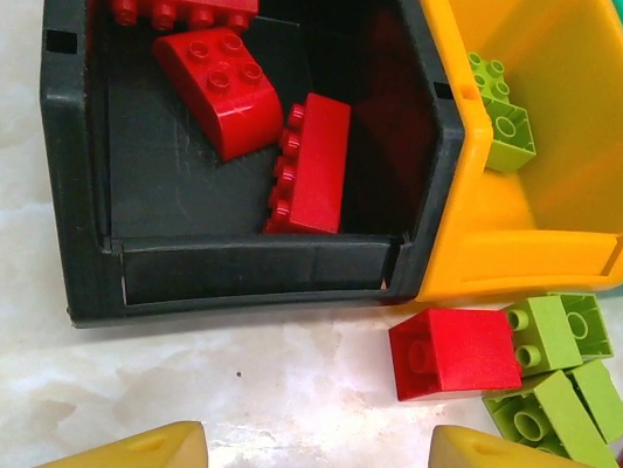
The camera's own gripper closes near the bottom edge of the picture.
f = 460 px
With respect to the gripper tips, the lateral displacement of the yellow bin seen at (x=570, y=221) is 5.2 in to the right.
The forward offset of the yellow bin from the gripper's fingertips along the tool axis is 6.3 in.
